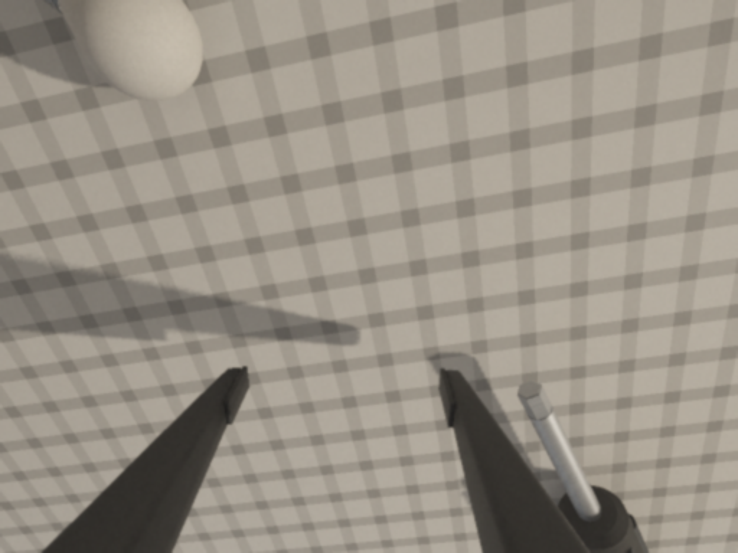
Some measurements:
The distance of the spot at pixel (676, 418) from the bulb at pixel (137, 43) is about 20.4 cm.
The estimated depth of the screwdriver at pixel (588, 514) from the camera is 14.8 cm.
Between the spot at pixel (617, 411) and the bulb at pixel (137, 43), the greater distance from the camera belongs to the spot at pixel (617, 411).
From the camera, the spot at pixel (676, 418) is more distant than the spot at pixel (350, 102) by 4.0 cm.
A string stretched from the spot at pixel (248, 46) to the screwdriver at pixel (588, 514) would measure 19.1 cm.
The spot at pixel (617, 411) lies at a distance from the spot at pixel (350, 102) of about 14.4 cm.
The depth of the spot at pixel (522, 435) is 15.7 cm.
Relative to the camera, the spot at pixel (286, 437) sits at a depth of 16.1 cm.
